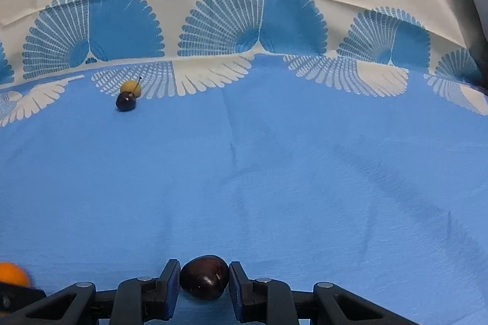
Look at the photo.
Q1. Can I get the width of the dark plum at (204,276)? (Unit: cm)
A1. Maybe 2.4 cm.

Q2. What's the distance from my viewpoint to the orange fruit at (7,272)? (Unit: cm)
A2. 15.0 cm, roughly.

Q3. Along the viewing direction, how far away is the blue sheet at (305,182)? (Unit: cm)
A3. About 22.9 cm.

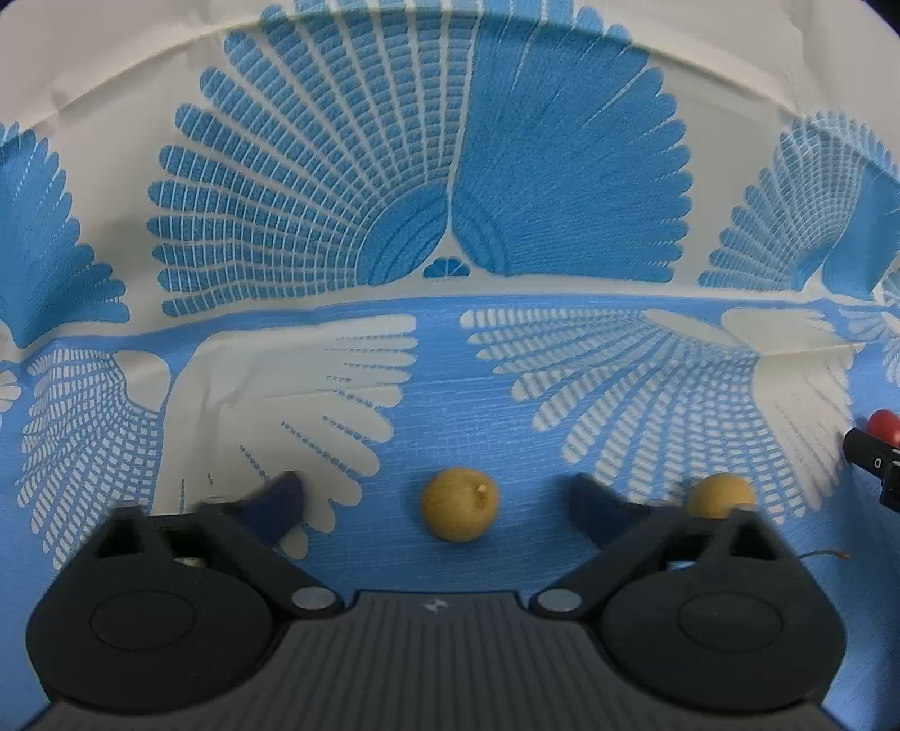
Q4. Can I get the width of the pale small fruit at (460,501)? (Unit: cm)
A4. Maybe 2.6 cm.

Q5. What's the distance from my viewpoint to the pale small fruit at (460,501)? (Unit: cm)
A5. 13.3 cm, roughly.

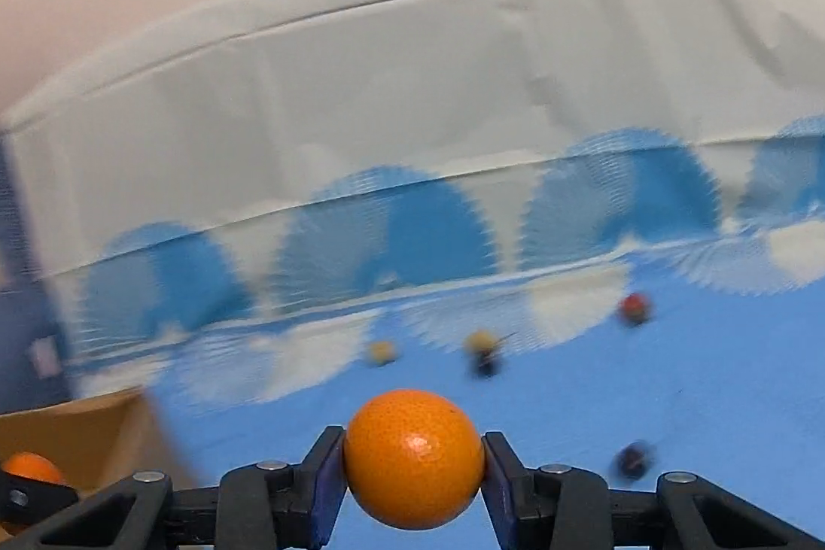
Q6. Can I get the width of the orange at (414,453)? (Unit: cm)
A6. Maybe 3.2 cm.

Q7. What's the distance from my viewpoint to the orange at (414,453)? (Unit: cm)
A7. 12.0 cm, roughly.

